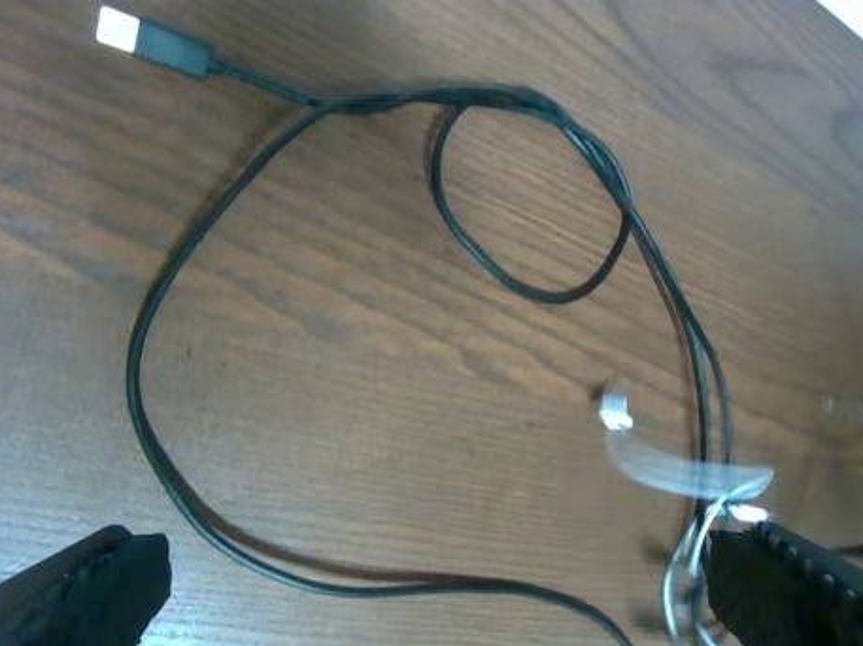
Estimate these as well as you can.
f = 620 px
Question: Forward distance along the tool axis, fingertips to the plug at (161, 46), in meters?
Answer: approx. 0.198 m

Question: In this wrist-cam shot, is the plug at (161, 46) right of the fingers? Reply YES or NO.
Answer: NO

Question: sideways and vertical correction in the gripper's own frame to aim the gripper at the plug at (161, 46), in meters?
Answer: 0.111 m to the left, 0.071 m up

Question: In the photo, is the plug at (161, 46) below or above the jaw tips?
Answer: above

